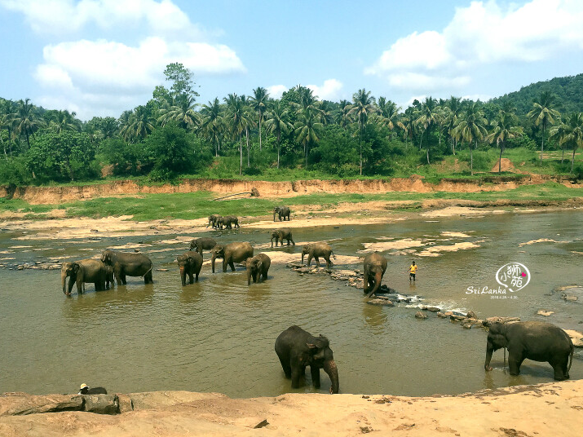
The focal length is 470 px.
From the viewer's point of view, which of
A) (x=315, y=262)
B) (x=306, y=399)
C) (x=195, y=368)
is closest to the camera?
(x=306, y=399)

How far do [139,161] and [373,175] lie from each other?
36.3 meters

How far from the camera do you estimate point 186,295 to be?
20.4 metres

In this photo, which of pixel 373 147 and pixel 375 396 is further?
pixel 373 147

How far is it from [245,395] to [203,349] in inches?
130

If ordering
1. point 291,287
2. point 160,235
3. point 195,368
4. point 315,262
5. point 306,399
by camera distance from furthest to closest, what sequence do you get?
point 160,235 → point 315,262 → point 291,287 → point 195,368 → point 306,399

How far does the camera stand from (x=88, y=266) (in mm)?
21023

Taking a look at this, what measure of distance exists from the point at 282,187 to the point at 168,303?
1803 inches

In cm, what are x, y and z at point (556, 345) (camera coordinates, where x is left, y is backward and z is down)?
(-624, -1112, 299)

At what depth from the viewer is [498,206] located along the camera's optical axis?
57310 millimetres

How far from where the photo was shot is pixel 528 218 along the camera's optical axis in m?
47.3

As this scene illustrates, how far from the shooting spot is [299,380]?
11351mm

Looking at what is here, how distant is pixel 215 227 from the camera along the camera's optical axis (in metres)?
43.3

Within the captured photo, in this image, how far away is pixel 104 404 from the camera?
8345 millimetres

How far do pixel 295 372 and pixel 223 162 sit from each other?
66117 mm

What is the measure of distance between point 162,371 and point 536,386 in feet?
29.9

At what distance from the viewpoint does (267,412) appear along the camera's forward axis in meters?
9.20

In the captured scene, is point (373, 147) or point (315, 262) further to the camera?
point (373, 147)

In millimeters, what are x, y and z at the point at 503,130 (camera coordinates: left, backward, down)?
(-32849, -73165, -13583)

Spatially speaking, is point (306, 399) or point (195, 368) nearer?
point (306, 399)

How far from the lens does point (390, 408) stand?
9.42 metres

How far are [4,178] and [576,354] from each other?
2913 inches

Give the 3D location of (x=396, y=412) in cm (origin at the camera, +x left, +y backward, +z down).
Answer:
(-204, -918, 378)
